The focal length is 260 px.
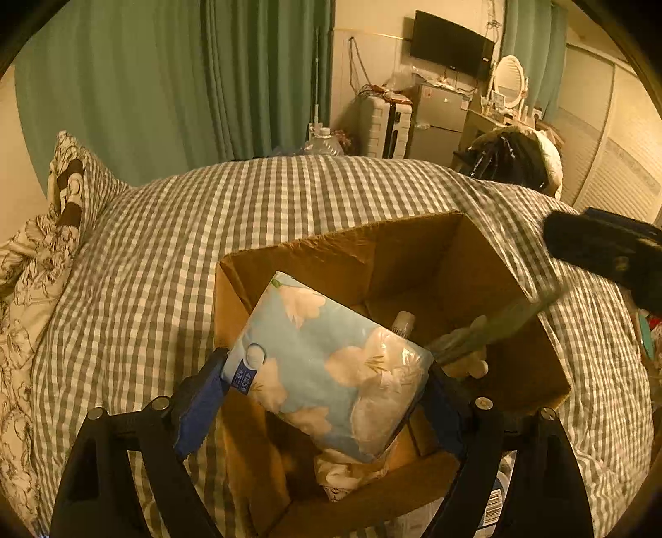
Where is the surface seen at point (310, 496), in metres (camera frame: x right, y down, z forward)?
(-0.010, 0.176, 0.154)

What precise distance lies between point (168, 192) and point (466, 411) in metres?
0.49

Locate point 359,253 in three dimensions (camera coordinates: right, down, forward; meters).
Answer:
(0.030, -0.023, 0.201)

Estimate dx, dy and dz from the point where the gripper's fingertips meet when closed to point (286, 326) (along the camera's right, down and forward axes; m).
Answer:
(-0.013, -0.018, -0.036)

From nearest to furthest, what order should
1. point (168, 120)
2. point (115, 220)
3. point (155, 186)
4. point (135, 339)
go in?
point (135, 339), point (115, 220), point (155, 186), point (168, 120)

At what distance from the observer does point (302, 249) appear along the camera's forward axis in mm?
183

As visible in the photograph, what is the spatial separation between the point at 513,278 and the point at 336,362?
0.15m

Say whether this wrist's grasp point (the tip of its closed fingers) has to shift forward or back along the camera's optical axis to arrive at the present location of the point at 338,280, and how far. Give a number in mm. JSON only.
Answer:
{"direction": "forward", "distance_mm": 88}

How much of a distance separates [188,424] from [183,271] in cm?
24.8

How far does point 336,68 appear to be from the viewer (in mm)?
1335

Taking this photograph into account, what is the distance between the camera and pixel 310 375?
8.9 cm

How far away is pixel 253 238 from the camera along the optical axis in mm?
304

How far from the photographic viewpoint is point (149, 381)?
0.19 m

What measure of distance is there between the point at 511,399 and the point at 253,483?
209 millimetres

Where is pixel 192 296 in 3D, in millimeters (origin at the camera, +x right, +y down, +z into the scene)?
(-142, 16, 254)

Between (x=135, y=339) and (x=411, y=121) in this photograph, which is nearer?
(x=135, y=339)

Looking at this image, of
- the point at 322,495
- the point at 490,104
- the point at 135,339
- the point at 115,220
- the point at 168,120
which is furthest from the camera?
the point at 490,104

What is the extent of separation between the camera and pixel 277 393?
8.9 centimetres

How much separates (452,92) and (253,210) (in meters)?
1.69

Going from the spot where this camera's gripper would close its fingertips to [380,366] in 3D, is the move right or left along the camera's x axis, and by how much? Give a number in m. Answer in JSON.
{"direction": "right", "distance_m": 0.021}

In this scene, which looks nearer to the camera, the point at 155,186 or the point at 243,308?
the point at 243,308

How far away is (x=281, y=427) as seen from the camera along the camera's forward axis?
188mm

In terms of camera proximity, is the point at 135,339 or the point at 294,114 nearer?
the point at 135,339

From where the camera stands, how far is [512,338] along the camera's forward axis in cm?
15.9

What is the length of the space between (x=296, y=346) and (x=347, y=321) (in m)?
0.02

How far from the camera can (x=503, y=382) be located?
16.8cm

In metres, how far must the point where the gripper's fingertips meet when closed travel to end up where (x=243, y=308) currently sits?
0.10
